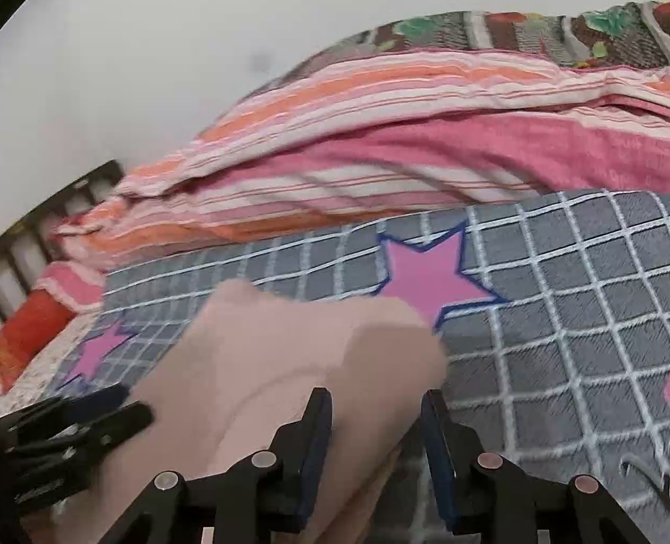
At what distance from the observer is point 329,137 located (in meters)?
0.330

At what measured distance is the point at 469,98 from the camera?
25.6 centimetres

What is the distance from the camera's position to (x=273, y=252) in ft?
1.199

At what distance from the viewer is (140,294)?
45.9 cm

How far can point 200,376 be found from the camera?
0.647 ft

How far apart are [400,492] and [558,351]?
0.411ft

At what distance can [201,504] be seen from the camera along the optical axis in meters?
0.060

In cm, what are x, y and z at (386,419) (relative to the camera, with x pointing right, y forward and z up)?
(2.0, 12.6, -6.1)

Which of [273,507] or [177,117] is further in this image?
[177,117]

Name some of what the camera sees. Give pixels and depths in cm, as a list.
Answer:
- pink star (425, 277): 26.1 cm

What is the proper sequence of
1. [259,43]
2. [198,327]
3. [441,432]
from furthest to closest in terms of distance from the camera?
[259,43]
[198,327]
[441,432]

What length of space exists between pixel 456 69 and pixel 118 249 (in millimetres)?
678

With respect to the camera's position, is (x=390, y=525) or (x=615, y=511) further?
(x=390, y=525)

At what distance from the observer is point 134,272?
49.2 cm

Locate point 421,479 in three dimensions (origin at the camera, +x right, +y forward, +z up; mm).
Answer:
(39, 130, -98)

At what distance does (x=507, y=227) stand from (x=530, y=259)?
0.116ft

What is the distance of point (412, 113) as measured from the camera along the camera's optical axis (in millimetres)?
280

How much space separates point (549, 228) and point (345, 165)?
206 millimetres
